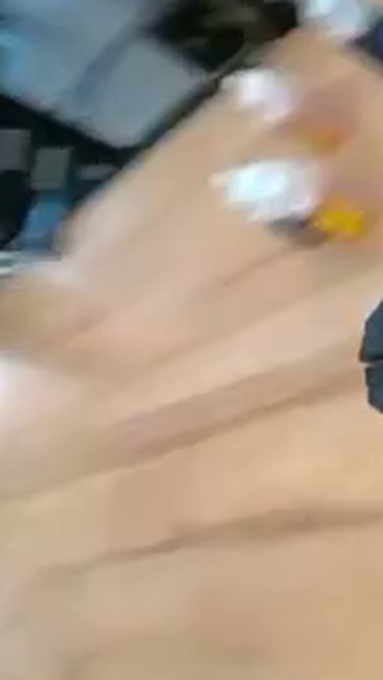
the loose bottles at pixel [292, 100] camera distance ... 33.0 centimetres
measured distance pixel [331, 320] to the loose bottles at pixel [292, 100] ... 8.6 centimetres
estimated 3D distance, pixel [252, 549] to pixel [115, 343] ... 19.9 centimetres
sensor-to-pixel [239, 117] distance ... 44.4 centimetres
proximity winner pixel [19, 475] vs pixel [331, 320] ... pixel [331, 320]
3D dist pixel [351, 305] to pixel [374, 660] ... 13.5 centimetres
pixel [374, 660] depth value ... 25.8 centimetres
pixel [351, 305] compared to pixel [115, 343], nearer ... pixel [351, 305]
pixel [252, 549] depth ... 33.0 centimetres
